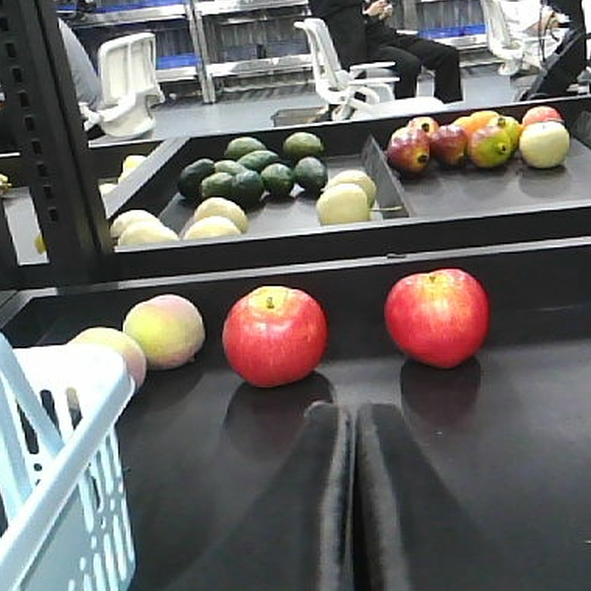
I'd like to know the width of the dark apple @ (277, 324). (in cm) About 9.6 centimeters.
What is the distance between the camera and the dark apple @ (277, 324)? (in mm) About 685 millimeters.
